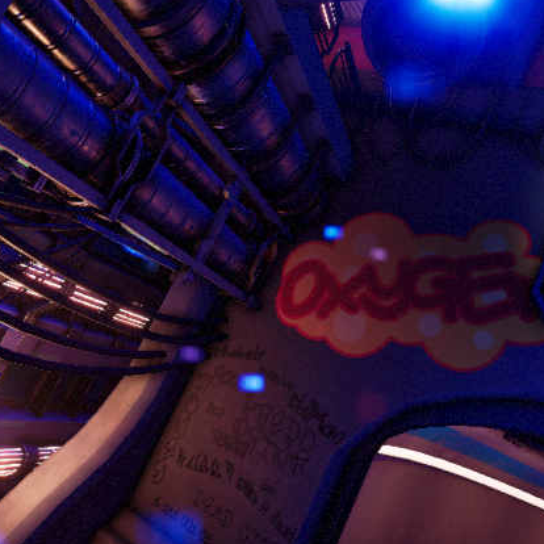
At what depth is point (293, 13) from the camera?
305 inches

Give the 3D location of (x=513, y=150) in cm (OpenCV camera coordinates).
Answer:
(627, -312, 1070)

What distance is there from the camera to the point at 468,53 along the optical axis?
8616mm

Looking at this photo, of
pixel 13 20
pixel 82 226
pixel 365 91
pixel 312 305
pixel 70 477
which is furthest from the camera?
pixel 365 91

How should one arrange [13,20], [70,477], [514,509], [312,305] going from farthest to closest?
[514,509] > [312,305] > [70,477] > [13,20]

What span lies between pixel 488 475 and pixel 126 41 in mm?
33134

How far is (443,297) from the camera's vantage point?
1008 cm

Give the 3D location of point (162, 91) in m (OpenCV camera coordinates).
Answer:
(-1.73, -2.87, 7.05)

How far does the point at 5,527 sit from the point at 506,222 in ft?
42.4

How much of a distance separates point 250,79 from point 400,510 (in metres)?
23.6

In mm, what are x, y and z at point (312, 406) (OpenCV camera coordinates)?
(1038, 3420, 10372)

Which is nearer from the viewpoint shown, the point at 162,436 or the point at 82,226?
the point at 82,226

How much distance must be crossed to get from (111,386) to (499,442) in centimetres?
2143

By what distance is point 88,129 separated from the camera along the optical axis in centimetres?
640

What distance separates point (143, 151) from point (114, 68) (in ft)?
4.49

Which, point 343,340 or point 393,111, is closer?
point 343,340

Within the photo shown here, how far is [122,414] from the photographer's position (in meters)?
10.2

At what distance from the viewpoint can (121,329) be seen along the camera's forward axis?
27.9ft

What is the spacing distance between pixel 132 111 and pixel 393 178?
7073 mm

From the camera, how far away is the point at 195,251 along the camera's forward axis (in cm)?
887

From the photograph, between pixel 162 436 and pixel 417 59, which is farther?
pixel 162 436

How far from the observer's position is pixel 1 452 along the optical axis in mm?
10876

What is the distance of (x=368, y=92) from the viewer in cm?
1259
